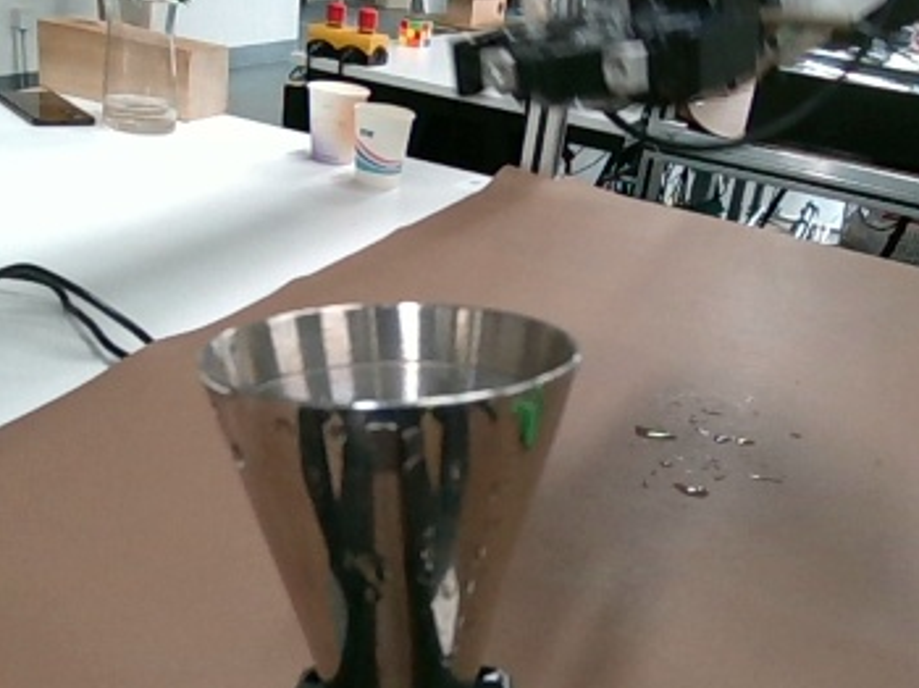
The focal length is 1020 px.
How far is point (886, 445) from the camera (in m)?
0.702
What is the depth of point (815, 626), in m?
0.501
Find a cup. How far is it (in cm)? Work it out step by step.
Position in the image: (334, 101)
Edges: (338, 82), (338, 164)
Size in pixels = 164 - 82 = 82 px
True size ≈ 9.5 cm
Distance from the camera = focal length · true size / size in pixels = 1020 · 9.5 / 82 = 118.2 cm
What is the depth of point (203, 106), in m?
1.358
